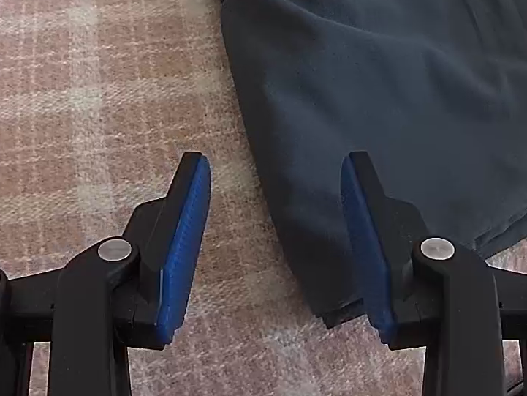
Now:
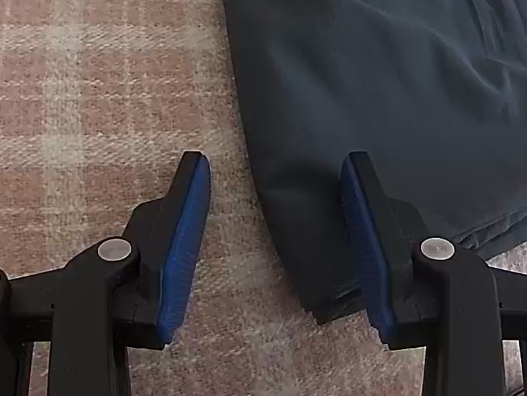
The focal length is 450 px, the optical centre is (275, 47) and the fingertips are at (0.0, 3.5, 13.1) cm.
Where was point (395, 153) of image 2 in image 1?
[395, 162]
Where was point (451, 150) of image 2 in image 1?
[445, 160]
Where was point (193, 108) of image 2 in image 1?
[205, 148]
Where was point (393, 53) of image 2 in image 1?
[388, 73]
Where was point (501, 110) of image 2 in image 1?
[498, 110]
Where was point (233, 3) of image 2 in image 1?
[233, 49]
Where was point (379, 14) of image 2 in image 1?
[372, 37]
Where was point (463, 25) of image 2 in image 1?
[458, 31]
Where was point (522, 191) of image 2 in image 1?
[520, 192]
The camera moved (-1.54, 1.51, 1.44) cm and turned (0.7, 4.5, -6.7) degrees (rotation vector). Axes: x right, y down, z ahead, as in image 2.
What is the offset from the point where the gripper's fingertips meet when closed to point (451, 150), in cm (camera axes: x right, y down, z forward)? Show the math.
In image 1: (445, 160)
Lens distortion: large, but it mostly cancels out here
Without the rotation = (445, 160) rotated by (-0.7, -4.5, 6.7) degrees = (392, 180)
Parallax in x = 392 - 451 = -59 px
Pixels from centre = 392 - 275 = 117 px
Depth = (focal length * move right - pixels from centre * move ahead) / parallax = (450 * (-1.54) - 117 * 1.44) / (-59) = (-693 - 168.48) / (-59) = -861.48 / (-59) = 14.6 cm
Right of the camera ~ 6.1 cm
Down from the camera ~ 3.6 cm
From the fingertips = (right, down, depth) - fingertips = (6.1, 3.6, 14.6) - (0.0, 3.5, 13.1) = (6.1, 0.1, 1.5) cm
Would the fingertips close on that exact spot? no
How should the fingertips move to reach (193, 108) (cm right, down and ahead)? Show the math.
In image 1: (205, 148)
Lens distortion: small
Without the rotation = (205, 148) rotated by (-0.7, -4.5, 6.7) degrees = (156, 144)
Parallax in x = 156 - 193 = -37 px
Pixels from centre = 156 - 275 = -119 px
Depth = (focal length * move right - pixels from centre * move ahead) / parallax = (450 * (-1.54) - (-119) * 1.44) / (-37) = (-693 - (-171.36)) / (-37) = -521.64 / (-37) = 14.1 cm
Right of the camera = (x - centre x) * depth / focal length = (193 - 275) * 14.1 / 450 = -2.6 cm
Down from the camera = (y - centre y) * depth / focal length = (108 - 47) * 14.1 / 450 = 1.9 cm
From the fingertips = (right, down, depth) - fingertips = (-2.6, 1.9, 14.1) - (0.0, 3.5, 13.1) = (-2.6, -1.6, 1.0) cm
Would the fingertips close on that exact spot? maybe
